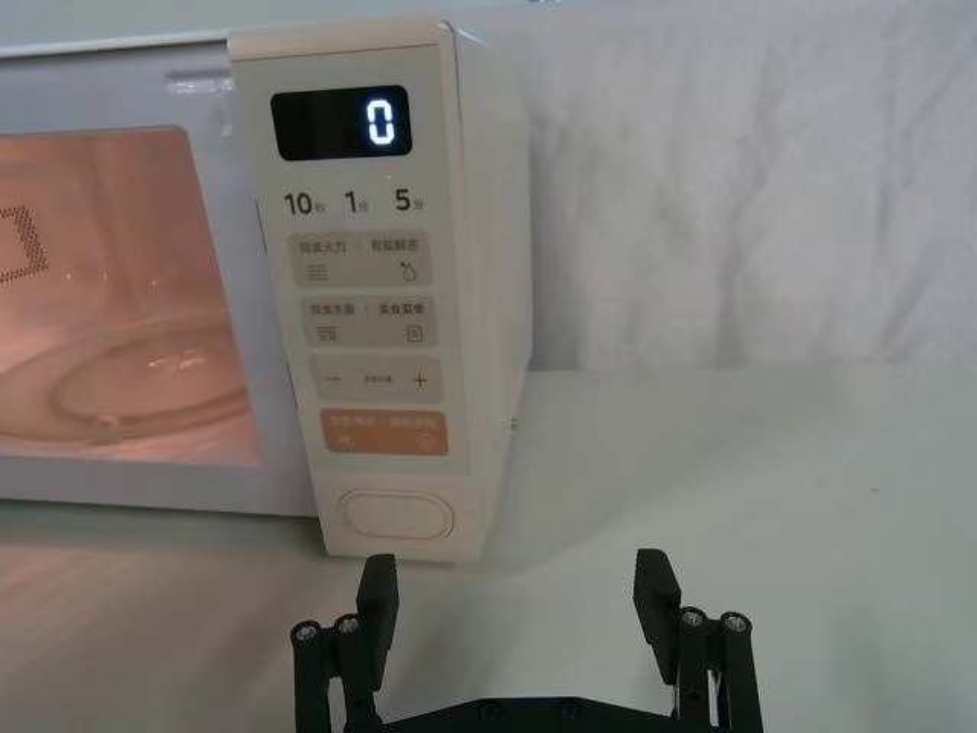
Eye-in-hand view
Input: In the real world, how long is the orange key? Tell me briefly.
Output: Estimated 5.7 centimetres.
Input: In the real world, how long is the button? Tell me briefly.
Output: Estimated 5.5 centimetres.
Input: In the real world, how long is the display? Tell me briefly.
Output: Estimated 5.2 centimetres.
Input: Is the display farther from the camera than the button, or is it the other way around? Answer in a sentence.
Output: The button is further.
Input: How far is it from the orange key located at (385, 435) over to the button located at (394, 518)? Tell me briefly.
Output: Close to 4.6 centimetres.
